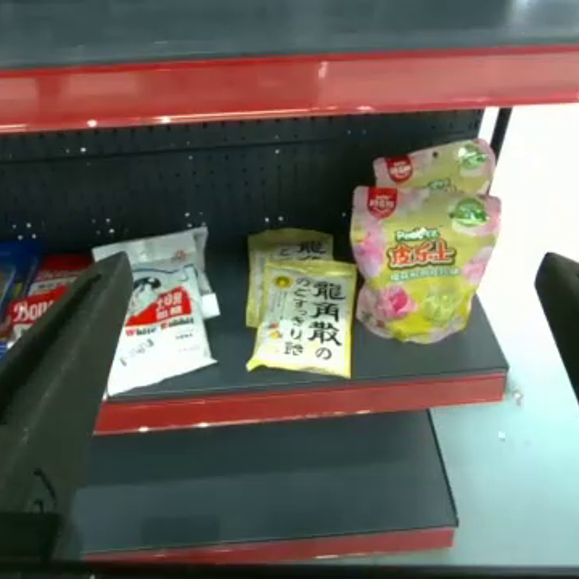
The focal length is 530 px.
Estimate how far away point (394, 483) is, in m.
0.975
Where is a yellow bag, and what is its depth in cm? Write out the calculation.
Pixel: (309, 287)
Endpoints: (262, 312), (352, 320)
Size in pixels = √((352 - 262)² + (320 - 312)²) = 90 px
Actual size ≈ 12.0 cm
Distance from the camera = focal length × actual size / size in pixels = 530 × 12.0 / 90 = 70.7 cm
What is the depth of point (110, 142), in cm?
71.6
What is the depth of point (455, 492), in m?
1.074
